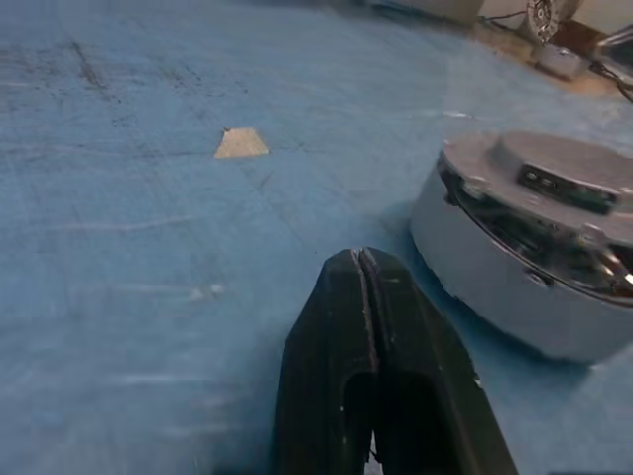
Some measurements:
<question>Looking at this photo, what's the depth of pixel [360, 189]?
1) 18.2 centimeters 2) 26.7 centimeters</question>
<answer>1</answer>
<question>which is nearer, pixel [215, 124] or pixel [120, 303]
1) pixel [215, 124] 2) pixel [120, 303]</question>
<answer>2</answer>
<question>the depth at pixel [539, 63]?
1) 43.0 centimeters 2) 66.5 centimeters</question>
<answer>2</answer>
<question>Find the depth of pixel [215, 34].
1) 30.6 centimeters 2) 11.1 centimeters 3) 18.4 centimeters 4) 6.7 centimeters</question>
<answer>1</answer>
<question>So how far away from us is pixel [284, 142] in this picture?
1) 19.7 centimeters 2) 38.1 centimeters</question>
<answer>1</answer>
